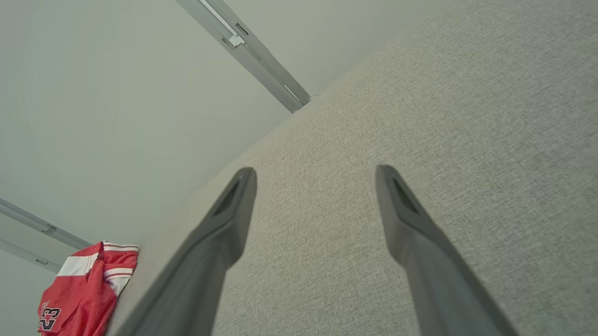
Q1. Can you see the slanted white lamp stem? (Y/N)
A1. N

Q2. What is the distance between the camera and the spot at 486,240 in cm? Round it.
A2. about 18 cm

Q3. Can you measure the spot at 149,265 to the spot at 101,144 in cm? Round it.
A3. about 57 cm

